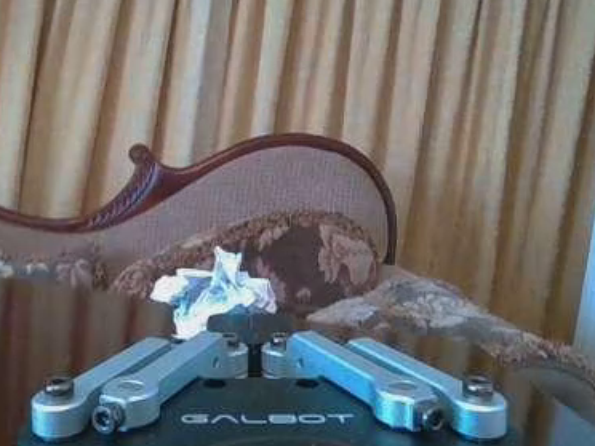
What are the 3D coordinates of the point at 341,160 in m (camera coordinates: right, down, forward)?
(0.129, -0.192, 1.934)

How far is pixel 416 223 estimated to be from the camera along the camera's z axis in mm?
2603

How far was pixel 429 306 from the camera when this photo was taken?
4.871 ft

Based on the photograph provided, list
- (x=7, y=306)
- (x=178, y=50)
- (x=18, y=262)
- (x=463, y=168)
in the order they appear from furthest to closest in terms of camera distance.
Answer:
(x=463, y=168)
(x=178, y=50)
(x=18, y=262)
(x=7, y=306)

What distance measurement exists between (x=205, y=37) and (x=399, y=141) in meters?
0.864

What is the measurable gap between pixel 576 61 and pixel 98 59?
1.909m

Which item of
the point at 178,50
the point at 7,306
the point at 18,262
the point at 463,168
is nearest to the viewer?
the point at 7,306

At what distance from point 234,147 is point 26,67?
3.094ft

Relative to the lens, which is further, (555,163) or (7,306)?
(555,163)

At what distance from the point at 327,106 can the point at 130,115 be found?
77.5 cm

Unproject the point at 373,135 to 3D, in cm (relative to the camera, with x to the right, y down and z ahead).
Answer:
(29.6, -35.4, 253.8)

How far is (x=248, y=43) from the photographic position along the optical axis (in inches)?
94.70

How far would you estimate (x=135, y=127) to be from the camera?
233.2 cm

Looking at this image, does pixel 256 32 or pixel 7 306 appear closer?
pixel 7 306

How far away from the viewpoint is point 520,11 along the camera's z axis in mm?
2560

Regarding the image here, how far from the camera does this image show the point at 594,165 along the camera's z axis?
268.6cm

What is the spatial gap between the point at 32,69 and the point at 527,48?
1947mm

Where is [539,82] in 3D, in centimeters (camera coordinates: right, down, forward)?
(97.4, -57.6, 264.5)

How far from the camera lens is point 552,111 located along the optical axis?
266.7 centimetres

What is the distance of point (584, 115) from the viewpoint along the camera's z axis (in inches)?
104.72

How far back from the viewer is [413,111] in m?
2.532

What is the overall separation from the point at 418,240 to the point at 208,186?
1.068 meters

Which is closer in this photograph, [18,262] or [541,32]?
[18,262]
